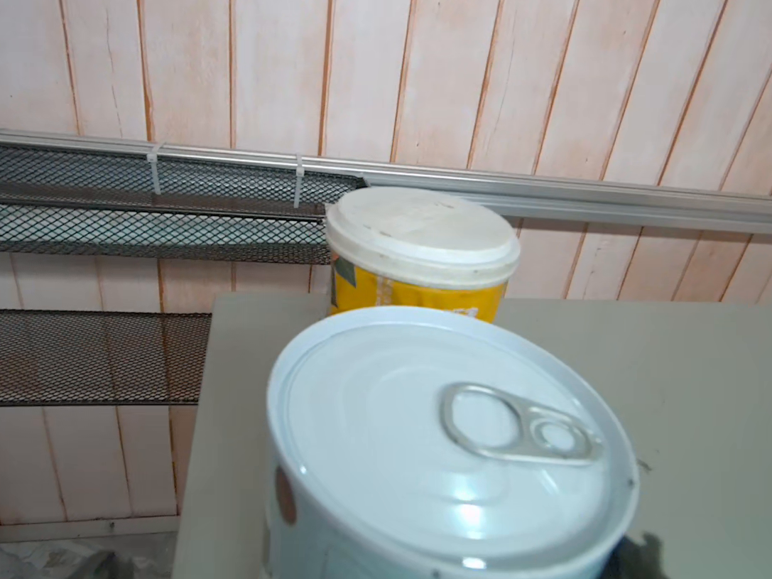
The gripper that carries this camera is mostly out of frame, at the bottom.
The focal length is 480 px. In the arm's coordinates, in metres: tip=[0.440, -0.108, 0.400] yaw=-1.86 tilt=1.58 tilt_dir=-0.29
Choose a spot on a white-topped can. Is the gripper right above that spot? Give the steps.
White-topped can: pixel (451, 507)
Going straight down, the gripper lands at: (354, 574)
Gap right in the image ~ 0.014 m
Gap up in the image ~ -0.005 m (measured parallel to the ground, though from here the point appears above the landing spot)
Image right, in the arm's axes = (cos(yaw), sin(yaw)) = (cos(-1.86), sin(-1.86)) = (-0.285, -0.958)
Image up, in the arm's axes = (-sin(yaw), cos(yaw)) = (0.958, -0.285)
Move = gap right * image right + gap up * image up = 0.014 * (-0.285, -0.958) + (-0.005) * (0.958, -0.285) = (-0.009, -0.012) m
Goal = tip + move = (0.440, -0.108) + (-0.009, -0.012) = (0.431, -0.120) m
Length of the move = sqrt((-0.009)**2 + (-0.012)**2) = 0.015 m
Lined up (within 0.02 m)? 0.015 < 0.02, so yes
